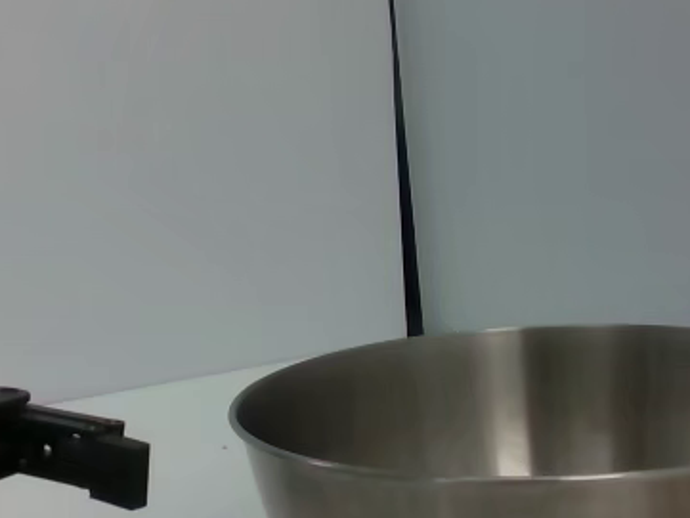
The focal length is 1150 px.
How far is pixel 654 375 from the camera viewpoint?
1.661 ft

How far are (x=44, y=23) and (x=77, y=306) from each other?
0.211 metres

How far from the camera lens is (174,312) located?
3.030 ft

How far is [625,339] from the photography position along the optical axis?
0.521m

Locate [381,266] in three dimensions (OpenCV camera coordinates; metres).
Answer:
(0.032, 0.007, 1.019)

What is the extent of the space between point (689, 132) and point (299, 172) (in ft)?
1.118

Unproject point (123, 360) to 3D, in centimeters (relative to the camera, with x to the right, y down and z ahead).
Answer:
(-17.4, 8.0, 90.7)

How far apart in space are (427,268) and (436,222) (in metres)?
0.047

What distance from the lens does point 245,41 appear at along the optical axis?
3.064 ft

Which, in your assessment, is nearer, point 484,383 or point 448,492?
point 448,492

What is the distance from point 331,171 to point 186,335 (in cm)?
18.8

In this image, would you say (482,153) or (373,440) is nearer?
(373,440)

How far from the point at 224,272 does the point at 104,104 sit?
0.166 meters

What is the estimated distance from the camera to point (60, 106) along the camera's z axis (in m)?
0.862

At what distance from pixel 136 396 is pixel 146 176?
17.1 cm

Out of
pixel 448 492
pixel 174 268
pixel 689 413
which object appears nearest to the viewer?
pixel 448 492

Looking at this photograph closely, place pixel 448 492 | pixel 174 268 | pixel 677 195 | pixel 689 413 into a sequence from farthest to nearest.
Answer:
pixel 174 268 → pixel 677 195 → pixel 689 413 → pixel 448 492

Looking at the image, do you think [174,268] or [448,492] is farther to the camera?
[174,268]

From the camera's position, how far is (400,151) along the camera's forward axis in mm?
1025

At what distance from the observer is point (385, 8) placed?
0.999 m

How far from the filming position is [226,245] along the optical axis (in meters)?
0.941

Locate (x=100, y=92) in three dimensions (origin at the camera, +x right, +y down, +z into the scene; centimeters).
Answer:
(-18.5, -12.6, 87.6)

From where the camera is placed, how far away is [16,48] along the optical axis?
2.763ft
